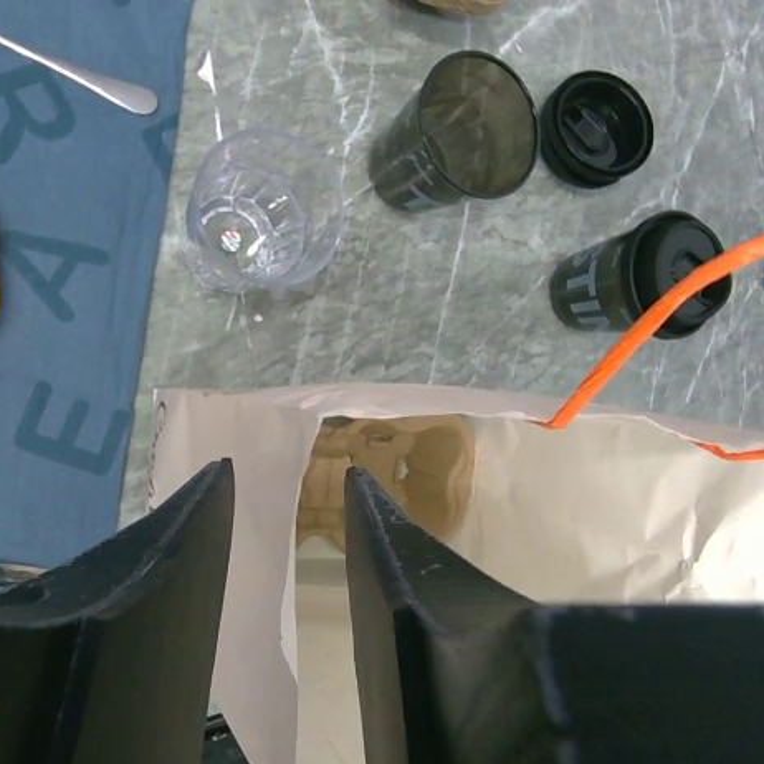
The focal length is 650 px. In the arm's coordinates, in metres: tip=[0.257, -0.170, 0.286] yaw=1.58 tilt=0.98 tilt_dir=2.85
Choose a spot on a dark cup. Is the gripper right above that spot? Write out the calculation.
Dark cup: at (460, 141)
Spot straight below the gripper: (124, 442)
Gap right in the image ≈ 0.218 m
Gap up in the image ≈ 0.213 m
Image right, in the arm's axes = (cos(yaw), sin(yaw)) = (cos(1.58), sin(1.58)) = (-0.009, 1.000)
Image up, in the arm's axes = (-sin(yaw), cos(yaw)) = (-1.000, -0.009)
Move = gap right · image right + gap up · image up = 0.218 · (-0.009, 1.000) + 0.213 · (-1.000, -0.009) = (-0.215, 0.216) m
Goal = tip + move = (0.257, -0.170) + (-0.215, 0.216) = (0.042, 0.046) m
Length of the move = √((-0.215)² + 0.216²) = 0.305 m
Lined up (within 0.02 m)? 0.305 ≥ 0.02, so no
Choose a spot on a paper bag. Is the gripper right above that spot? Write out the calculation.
Paper bag: at (601, 505)
Spot straight below the gripper: (124, 442)
Gap right in the image ≈ 0.220 m
Gap up in the image ≈ -0.028 m
Image right, in the arm's axes = (cos(yaw), sin(yaw)) = (cos(1.58), sin(1.58)) = (-0.009, 1.000)
Image up, in the arm's axes = (-sin(yaw), cos(yaw)) = (-1.000, -0.009)
Move = gap right · image right + gap up · image up = 0.220 · (-0.009, 1.000) + (-0.028) · (-1.000, -0.009) = (0.026, 0.220) m
Goal = tip + move = (0.257, -0.170) + (0.026, 0.220) = (0.283, 0.050) m
Length of the move = √(0.026² + 0.220²) = 0.222 m
Lined up (within 0.02 m)? 0.222 ≥ 0.02, so no
